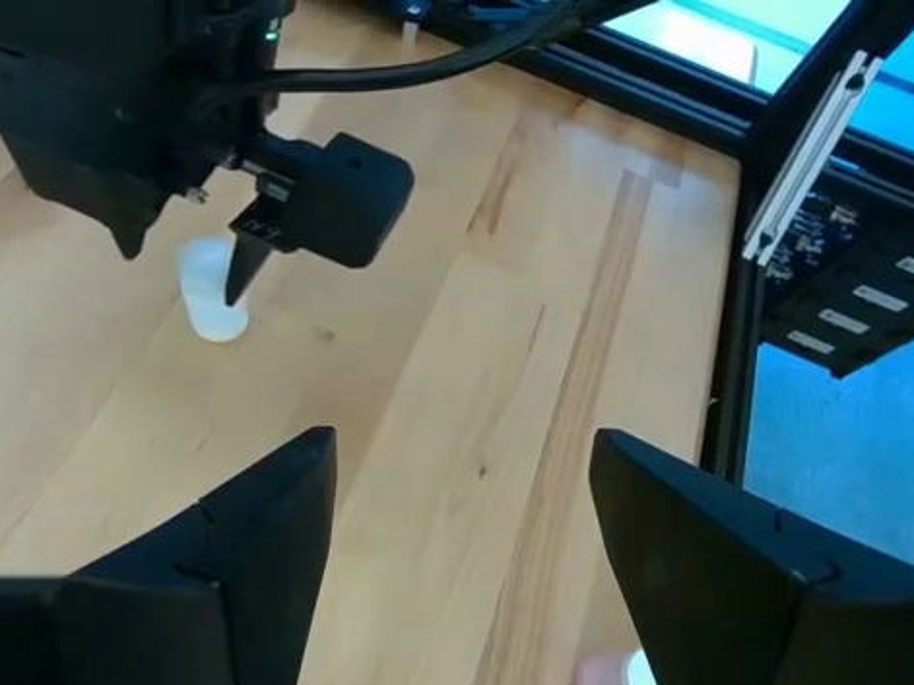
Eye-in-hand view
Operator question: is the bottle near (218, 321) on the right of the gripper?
no
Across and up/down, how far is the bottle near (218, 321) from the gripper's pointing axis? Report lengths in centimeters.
left by 11.8 centimeters; down by 4.7 centimeters
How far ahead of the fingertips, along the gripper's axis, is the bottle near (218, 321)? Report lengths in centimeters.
24.1 centimeters
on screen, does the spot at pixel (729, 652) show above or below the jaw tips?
below
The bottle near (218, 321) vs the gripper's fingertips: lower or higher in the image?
higher
